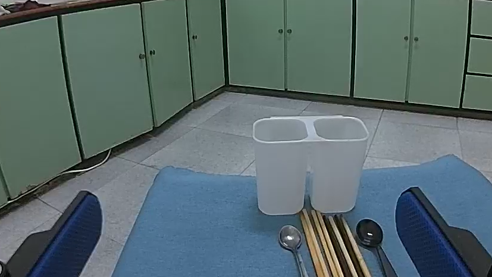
Input: In a mirror-image copy of this photo, is the black spoon seen at <369, 231> to the left or right of the metal spoon seen at <290, 236>?
Output: left
Input: Suppose the black spoon seen at <369, 231> got nudged directly toward the metal spoon seen at <290, 236>. Would it move to the left or right in the image?
Output: left
Input: To hide the white two-compartment utensil holder seen at <329, 145>, which half of the photo should you cover, the left or right?
Output: right
